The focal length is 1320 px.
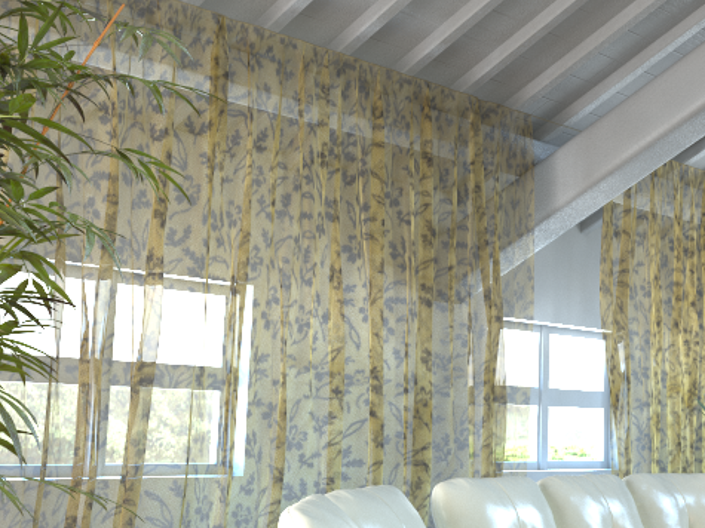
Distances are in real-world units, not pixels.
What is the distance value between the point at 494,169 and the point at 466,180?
2.90 feet

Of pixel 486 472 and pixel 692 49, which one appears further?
pixel 486 472

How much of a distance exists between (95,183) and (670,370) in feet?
33.2

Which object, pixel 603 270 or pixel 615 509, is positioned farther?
pixel 603 270

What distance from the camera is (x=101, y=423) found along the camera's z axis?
9.80 meters

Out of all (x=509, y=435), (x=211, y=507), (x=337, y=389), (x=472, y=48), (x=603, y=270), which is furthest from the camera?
(x=603, y=270)

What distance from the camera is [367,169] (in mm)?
10675

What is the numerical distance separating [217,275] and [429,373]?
3726mm

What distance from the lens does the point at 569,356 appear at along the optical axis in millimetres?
8680

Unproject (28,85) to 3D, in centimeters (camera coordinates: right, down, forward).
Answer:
(-76, -43, 324)

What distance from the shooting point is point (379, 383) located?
44.6 feet

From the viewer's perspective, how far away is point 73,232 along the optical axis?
10080 mm

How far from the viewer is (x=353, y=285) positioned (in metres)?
10.7

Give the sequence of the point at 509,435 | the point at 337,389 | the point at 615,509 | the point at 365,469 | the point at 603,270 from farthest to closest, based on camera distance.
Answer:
the point at 603,270 → the point at 337,389 → the point at 509,435 → the point at 365,469 → the point at 615,509

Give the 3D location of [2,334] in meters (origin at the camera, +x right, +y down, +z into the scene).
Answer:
(-0.77, 0.16, 3.06)

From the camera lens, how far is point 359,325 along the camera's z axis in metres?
10.6

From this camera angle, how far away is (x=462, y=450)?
11248 millimetres

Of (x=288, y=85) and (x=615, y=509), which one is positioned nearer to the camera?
(x=615, y=509)

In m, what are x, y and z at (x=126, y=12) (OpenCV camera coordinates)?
(-1.68, -1.89, 10.09)

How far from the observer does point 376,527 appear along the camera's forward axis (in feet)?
10.1

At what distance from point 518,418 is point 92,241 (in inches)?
354

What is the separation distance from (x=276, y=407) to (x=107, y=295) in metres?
6.13

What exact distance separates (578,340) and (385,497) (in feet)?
18.6
